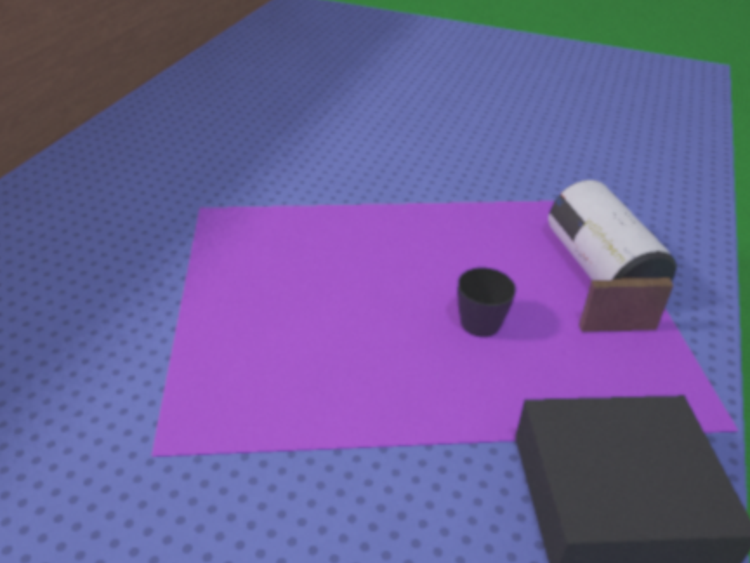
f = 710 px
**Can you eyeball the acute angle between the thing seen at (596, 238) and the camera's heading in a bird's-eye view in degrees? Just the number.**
17

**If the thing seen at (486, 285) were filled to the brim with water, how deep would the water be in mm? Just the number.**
41

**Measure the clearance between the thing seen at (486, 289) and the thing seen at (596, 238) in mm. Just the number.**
85

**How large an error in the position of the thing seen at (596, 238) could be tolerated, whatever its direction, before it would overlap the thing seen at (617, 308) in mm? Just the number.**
10

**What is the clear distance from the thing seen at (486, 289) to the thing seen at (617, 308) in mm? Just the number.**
61

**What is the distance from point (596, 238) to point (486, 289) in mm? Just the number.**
110

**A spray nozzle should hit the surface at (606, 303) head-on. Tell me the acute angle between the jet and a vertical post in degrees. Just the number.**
90

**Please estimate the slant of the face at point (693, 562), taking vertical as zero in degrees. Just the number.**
0

